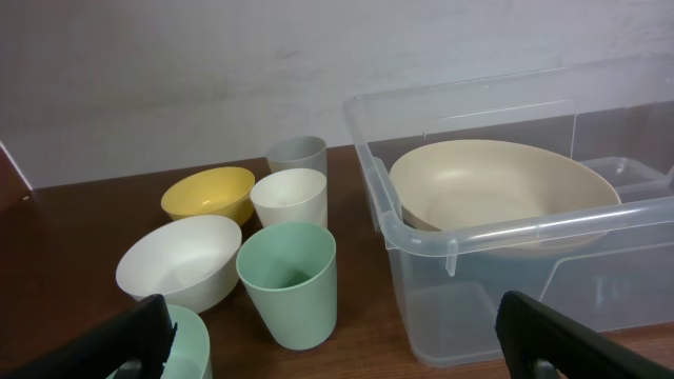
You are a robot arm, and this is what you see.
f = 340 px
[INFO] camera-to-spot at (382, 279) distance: 12.7 in
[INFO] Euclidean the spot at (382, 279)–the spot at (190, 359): 6.9 in
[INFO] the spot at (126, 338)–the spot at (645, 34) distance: 30.8 in
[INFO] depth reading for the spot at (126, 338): 3.0 in
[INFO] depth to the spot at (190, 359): 10.5 in
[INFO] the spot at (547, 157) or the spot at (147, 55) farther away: the spot at (147, 55)
